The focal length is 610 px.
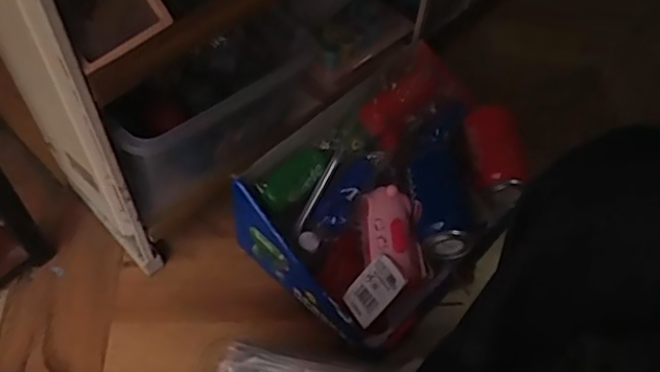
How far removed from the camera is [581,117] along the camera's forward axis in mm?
1003

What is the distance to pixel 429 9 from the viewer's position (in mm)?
901

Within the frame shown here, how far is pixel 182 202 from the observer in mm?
704

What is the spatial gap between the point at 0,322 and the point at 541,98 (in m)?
0.81

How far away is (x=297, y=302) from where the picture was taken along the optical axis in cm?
73.1

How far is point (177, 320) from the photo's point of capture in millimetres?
725

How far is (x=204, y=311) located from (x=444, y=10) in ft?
1.87

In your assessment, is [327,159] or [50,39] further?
[327,159]

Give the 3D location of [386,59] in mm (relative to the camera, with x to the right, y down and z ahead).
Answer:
(73, -163, 785)

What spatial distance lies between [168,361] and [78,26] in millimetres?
398

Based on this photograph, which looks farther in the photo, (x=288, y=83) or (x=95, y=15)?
(x=288, y=83)

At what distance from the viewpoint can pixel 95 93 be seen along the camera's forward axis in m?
0.49

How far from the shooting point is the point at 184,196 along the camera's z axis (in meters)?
0.70

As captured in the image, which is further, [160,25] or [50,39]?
[160,25]

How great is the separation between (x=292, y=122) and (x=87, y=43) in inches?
13.88

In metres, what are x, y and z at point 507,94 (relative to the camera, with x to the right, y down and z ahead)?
(0.269, -0.139, 0.925)

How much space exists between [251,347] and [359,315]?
0.578ft

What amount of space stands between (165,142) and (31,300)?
308 mm

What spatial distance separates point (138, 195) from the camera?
25.45 inches

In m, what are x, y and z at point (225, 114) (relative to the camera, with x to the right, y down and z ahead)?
(-0.109, -0.074, 0.632)

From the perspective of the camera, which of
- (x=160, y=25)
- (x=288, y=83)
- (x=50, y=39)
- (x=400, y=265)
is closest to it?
(x=50, y=39)

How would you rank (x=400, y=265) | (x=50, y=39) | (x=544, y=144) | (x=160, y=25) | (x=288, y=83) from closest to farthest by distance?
(x=50, y=39), (x=160, y=25), (x=400, y=265), (x=288, y=83), (x=544, y=144)

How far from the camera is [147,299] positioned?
2.420 ft
